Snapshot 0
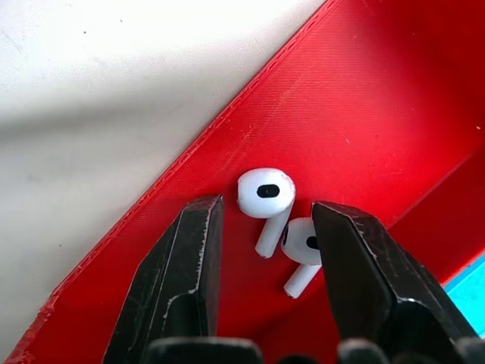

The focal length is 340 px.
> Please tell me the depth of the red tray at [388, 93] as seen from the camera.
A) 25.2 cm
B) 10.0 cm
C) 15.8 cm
B
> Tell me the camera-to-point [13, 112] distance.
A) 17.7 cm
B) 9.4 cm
B
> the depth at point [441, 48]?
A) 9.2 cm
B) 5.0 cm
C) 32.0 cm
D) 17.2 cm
A
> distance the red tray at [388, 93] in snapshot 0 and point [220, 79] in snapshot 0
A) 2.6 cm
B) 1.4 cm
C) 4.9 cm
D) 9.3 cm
C
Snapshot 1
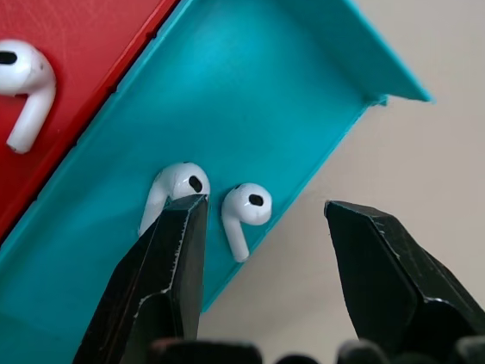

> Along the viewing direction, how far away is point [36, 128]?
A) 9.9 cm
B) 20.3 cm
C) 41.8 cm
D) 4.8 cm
A
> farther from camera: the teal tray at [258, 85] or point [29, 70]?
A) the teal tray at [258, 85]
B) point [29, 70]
A
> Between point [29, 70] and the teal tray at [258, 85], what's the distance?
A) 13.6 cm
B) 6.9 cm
B
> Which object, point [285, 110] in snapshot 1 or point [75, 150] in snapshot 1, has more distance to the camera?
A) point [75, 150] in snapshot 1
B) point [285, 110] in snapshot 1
B
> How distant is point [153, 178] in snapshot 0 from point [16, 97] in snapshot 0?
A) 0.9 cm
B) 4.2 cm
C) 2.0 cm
B
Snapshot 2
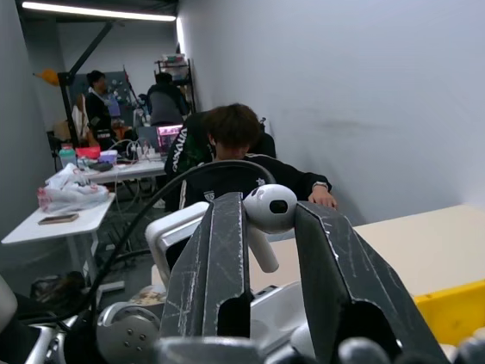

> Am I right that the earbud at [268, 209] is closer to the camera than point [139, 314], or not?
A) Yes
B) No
A
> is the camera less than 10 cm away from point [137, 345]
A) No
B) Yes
A
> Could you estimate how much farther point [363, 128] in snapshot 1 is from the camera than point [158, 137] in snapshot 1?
2.2 cm
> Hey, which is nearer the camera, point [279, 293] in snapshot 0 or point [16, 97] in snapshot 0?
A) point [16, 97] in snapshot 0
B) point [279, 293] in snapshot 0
A
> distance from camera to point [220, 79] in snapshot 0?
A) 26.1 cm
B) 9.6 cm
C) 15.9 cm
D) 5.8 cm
B
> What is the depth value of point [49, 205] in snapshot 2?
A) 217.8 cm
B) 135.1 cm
B
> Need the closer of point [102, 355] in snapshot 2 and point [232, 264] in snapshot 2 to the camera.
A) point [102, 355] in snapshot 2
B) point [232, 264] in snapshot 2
B
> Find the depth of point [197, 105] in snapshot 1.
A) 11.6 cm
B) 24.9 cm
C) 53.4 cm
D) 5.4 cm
A
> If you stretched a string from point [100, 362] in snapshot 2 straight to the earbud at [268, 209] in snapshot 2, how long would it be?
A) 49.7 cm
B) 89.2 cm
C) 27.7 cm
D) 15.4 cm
C
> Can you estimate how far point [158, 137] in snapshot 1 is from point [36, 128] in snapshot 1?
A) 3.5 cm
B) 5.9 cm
A
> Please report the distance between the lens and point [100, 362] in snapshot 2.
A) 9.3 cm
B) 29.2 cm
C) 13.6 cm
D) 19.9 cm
B
